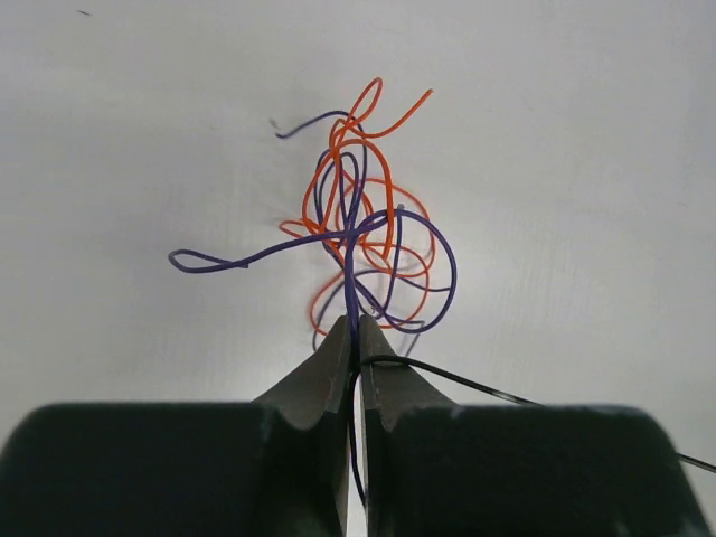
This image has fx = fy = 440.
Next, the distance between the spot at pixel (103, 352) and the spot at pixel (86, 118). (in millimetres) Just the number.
126
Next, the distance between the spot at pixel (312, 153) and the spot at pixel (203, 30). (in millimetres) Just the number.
85
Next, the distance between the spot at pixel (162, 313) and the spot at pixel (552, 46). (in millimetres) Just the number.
289
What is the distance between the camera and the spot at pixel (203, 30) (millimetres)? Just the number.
231
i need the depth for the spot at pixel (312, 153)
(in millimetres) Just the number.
251
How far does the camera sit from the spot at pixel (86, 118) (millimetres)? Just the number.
225
